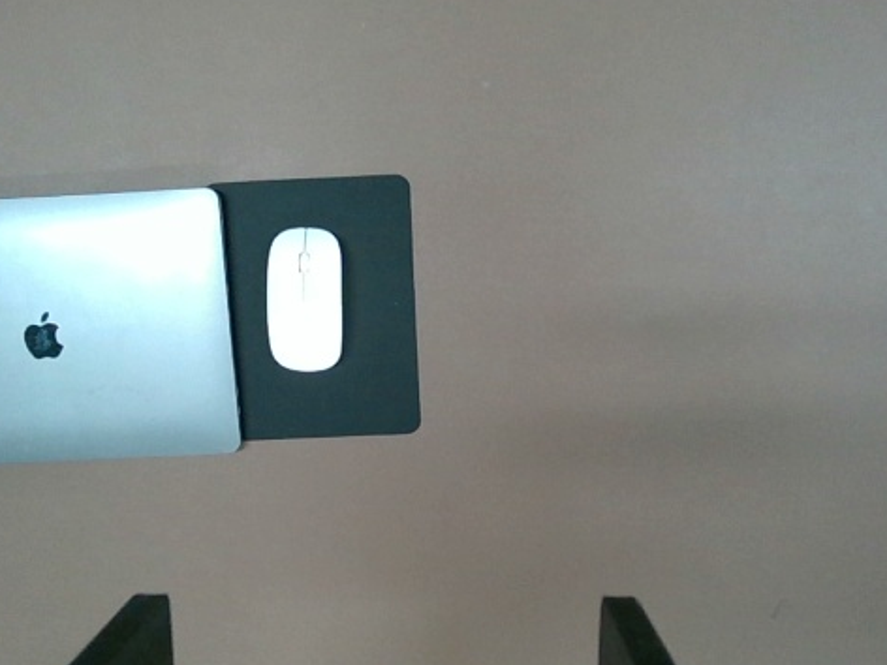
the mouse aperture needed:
6 centimeters.
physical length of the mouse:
11 centimeters.
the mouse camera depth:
57 centimeters.
